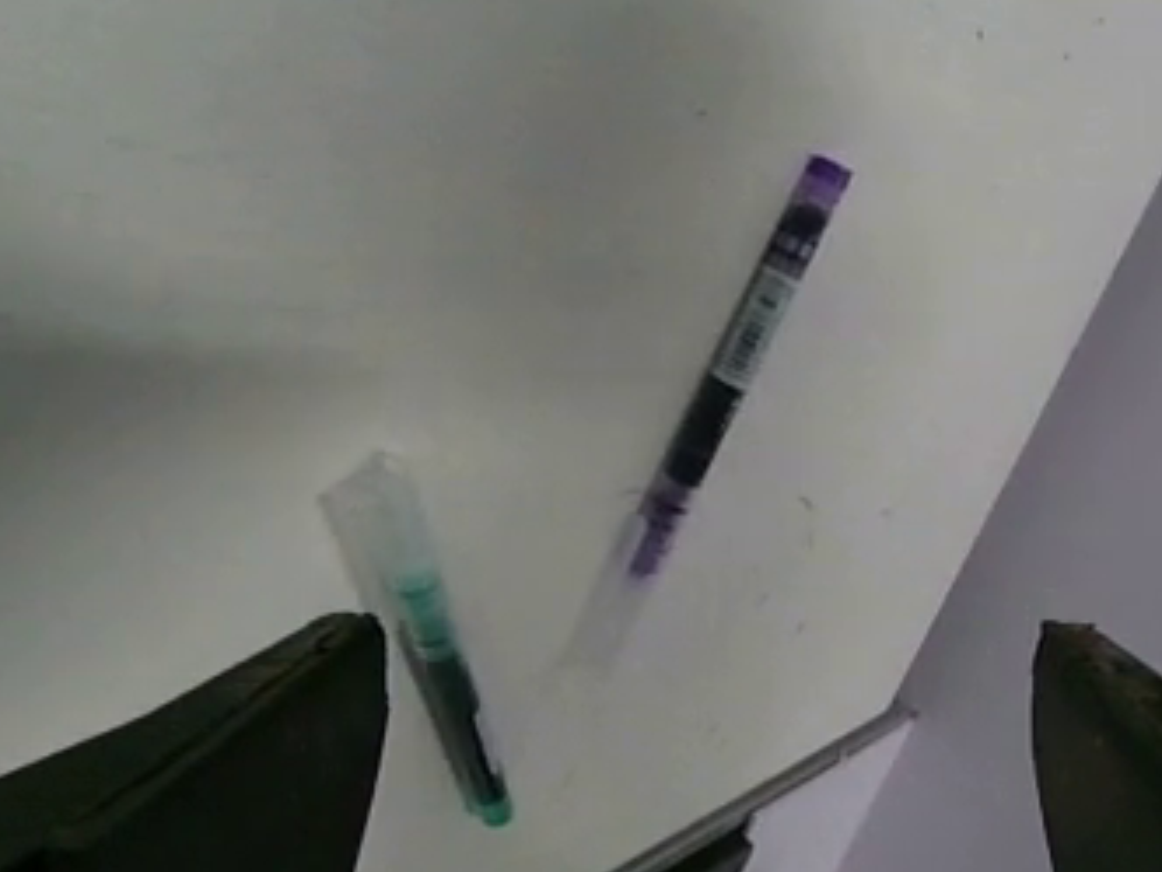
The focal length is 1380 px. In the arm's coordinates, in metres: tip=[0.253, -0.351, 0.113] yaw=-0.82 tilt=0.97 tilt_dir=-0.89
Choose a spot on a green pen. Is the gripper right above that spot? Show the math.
Green pen: at (435, 663)
Spot straight below the gripper: (122, 291)
Gap right in the image ~ 0.020 m
Gap up in the image ~ -0.125 m
Image right, in the arm's axes = (cos(yaw), sin(yaw)) = (cos(-0.82), sin(-0.82)) = (0.682, -0.731)
Image up, in the arm's axes = (-sin(yaw), cos(yaw)) = (0.731, 0.682)
Move = gap right * image right + gap up * image up = 0.020 * (0.682, -0.731) + (-0.125) * (0.731, 0.682) = (-0.078, -0.100) m
Goal = tip + move = (0.253, -0.351) + (-0.078, -0.100) = (0.175, -0.451) m
Distance to move = sqrt((-0.078)**2 + (-0.100)**2) = 0.127 m
Lined up (within 0.02 m)? 0.127 >= 0.02, so no
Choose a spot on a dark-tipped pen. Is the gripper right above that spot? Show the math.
Dark-tipped pen: at (726, 376)
Spot straight below the gripper: (122, 291)
Gap right in the image ~ 0.118 m
Gap up in the image ~ -0.124 m
Image right, in the arm's axes = (cos(yaw), sin(yaw)) = (cos(-0.82), sin(-0.82)) = (0.682, -0.731)
Image up, in the arm's axes = (-sin(yaw), cos(yaw)) = (0.731, 0.682)
Move = gap right * image right + gap up * image up = 0.118 * (0.682, -0.731) + (-0.124) * (0.731, 0.682) = (-0.010, -0.171) m
Goal = tip + move = (0.253, -0.351) + (-0.010, -0.171) = (0.243, -0.522) m
Distance to move = sqrt((-0.010)**2 + (-0.171)**2) = 0.171 m
Lined up (within 0.02 m)? 0.171 >= 0.02, so no
